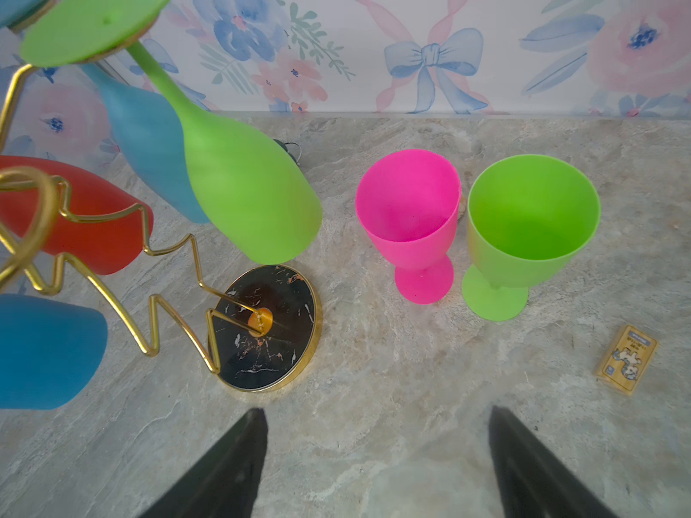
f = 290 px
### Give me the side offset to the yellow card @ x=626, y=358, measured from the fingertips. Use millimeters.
Right by 245 millimeters.

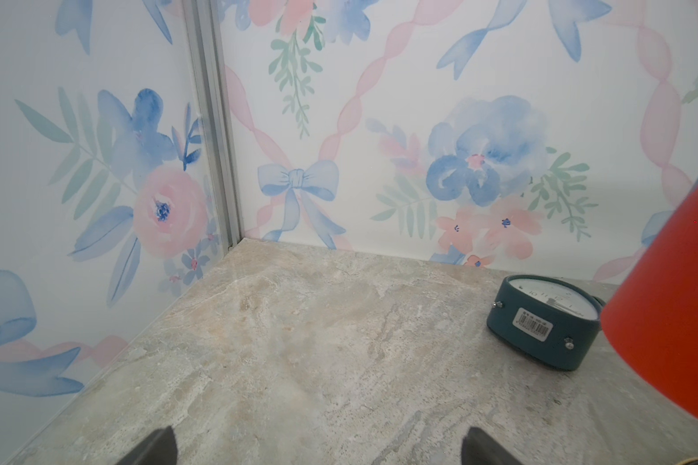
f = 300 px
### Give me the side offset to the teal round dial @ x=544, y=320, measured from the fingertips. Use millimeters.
Right by 215 millimeters.

